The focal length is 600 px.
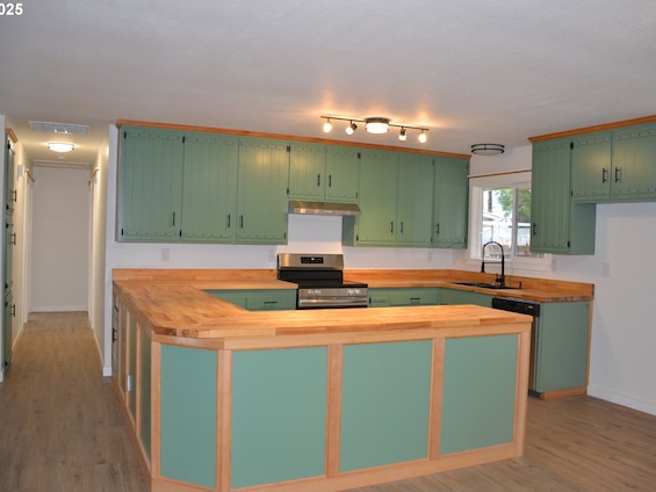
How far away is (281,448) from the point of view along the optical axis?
3012mm

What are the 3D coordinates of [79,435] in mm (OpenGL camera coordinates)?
(-1645, -1258, -3993)

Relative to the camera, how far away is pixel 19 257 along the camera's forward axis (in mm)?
7083

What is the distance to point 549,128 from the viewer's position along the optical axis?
16.7 ft

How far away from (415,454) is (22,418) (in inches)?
113

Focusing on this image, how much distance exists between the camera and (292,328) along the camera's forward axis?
292 centimetres

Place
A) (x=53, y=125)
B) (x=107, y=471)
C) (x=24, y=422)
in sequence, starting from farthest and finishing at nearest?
(x=53, y=125) > (x=24, y=422) > (x=107, y=471)

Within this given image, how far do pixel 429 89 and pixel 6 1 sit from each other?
2407 mm

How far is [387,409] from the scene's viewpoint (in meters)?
3.25

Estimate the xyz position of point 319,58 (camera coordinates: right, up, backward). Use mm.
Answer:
(-44, 1029, -3277)

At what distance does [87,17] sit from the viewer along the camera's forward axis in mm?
2782

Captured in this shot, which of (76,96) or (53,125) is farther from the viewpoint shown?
(53,125)

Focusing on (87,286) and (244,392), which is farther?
(87,286)

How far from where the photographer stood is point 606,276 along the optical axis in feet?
17.1

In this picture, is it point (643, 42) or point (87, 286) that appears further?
point (87, 286)

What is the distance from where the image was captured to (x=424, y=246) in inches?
262

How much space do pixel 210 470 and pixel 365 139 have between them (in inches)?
154

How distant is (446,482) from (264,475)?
1.03 m

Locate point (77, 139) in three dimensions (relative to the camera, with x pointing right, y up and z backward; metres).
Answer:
(-2.73, 1.16, -6.57)

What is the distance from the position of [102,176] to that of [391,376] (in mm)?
4371

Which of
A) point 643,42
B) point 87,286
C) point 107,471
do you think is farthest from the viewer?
point 87,286

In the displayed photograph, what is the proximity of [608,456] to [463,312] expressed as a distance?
1.37 m

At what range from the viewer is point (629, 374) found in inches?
196
